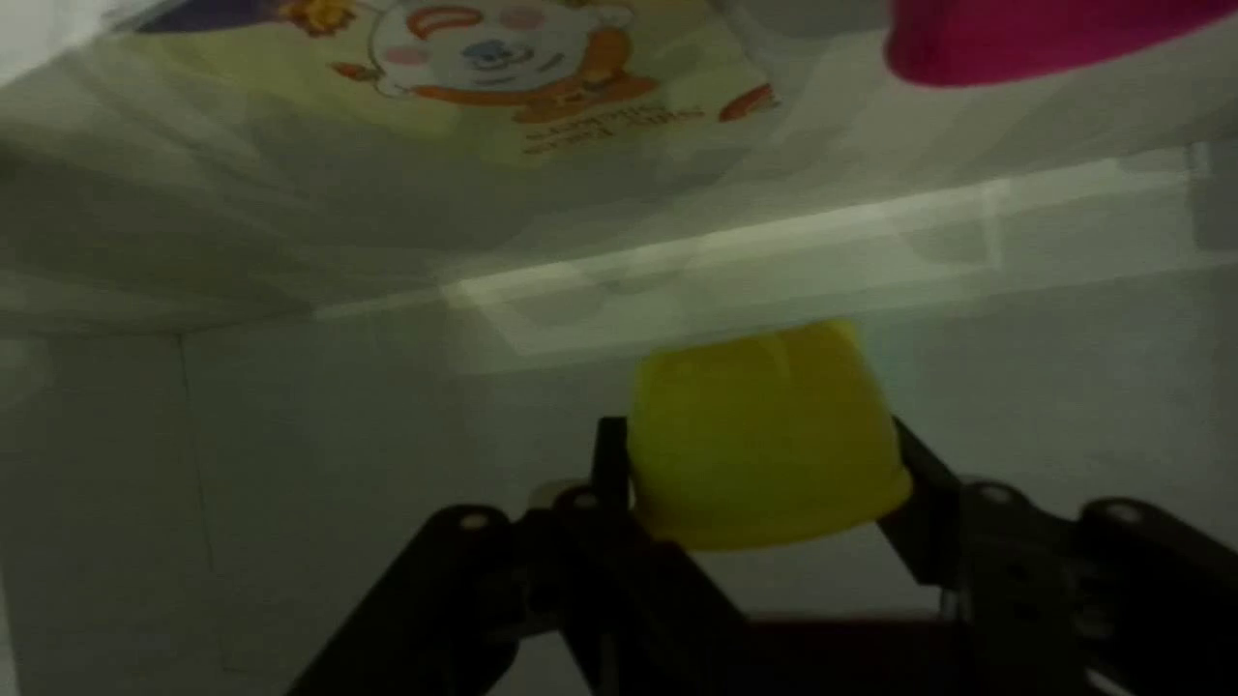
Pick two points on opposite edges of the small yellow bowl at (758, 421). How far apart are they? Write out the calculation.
True size ≈ 5.1 cm
Edge pixels: (631, 466), (891, 416)
Apparent size = √((891 − 631)² + (466 − 416)²) = 265 px
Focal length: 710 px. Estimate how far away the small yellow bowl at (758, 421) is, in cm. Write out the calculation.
Distance from the camera = focal length × true size / apparent size = 710 × 5.1 / 265 = 13.7 cm
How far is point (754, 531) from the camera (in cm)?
12.8
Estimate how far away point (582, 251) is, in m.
0.515
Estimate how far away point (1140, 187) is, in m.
0.398
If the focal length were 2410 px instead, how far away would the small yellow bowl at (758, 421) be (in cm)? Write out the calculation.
Distance from the camera = focal length × true size / apparent size = 2410 × 5.1 / 265 = 46.4 cm
